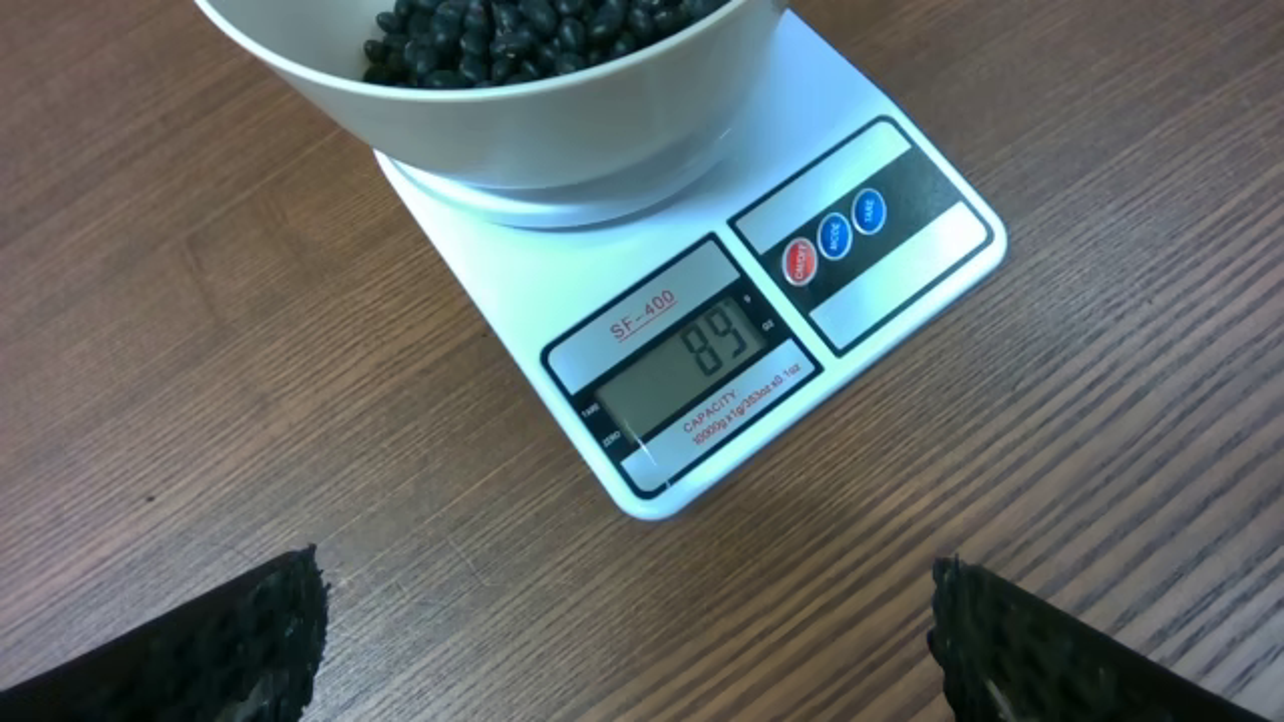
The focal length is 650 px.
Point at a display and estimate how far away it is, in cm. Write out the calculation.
Position in the image: (711, 343)
Endpoints: (613, 417), (745, 319)
Size in pixels = sqrt((745 - 613)**2 + (417 - 319)**2) = 164 px
Physical size ~ 5.0 cm
Depth = focal length * physical size / size in pixels = 650 * 5.0 / 164 = 19.8 cm
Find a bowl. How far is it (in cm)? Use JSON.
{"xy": [558, 131], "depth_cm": 14.5}
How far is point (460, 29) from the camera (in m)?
0.198
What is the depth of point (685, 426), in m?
0.192
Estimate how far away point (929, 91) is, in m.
0.244
